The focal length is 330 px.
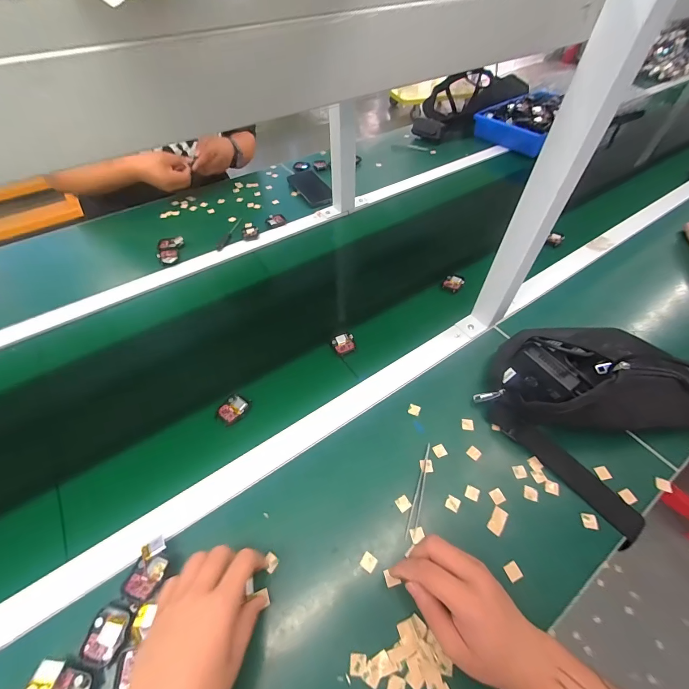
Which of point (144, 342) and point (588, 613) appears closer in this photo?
point (144, 342)

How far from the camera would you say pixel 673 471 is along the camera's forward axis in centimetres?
42.9

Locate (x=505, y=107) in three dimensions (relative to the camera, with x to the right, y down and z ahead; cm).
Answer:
(53.9, -79.5, 110.3)

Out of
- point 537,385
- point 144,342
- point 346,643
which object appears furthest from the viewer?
point 144,342

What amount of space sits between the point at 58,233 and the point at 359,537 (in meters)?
1.079

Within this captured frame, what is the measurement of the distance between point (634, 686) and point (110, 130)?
4.800 feet

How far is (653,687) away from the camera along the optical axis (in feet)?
2.711

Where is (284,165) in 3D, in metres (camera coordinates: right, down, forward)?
(-0.176, -0.527, 0.967)

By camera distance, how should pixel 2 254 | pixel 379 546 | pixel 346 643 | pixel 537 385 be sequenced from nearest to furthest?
pixel 346 643 < pixel 379 546 < pixel 537 385 < pixel 2 254

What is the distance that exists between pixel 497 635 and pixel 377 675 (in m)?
0.125

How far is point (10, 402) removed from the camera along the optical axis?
0.518 meters

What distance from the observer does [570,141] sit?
0.346 meters

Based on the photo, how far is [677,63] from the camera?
1745 millimetres

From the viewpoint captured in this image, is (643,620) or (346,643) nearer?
(346,643)

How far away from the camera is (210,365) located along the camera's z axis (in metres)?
0.703

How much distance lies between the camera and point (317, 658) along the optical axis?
0.320m

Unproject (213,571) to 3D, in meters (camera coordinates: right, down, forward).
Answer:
(-0.118, 0.205, 0.297)

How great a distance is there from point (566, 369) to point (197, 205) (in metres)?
0.871

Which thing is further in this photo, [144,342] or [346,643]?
[144,342]

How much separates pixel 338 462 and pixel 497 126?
115.9 centimetres

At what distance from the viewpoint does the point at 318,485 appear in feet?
1.356

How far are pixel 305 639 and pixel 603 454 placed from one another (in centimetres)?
41.6

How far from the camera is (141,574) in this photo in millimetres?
344
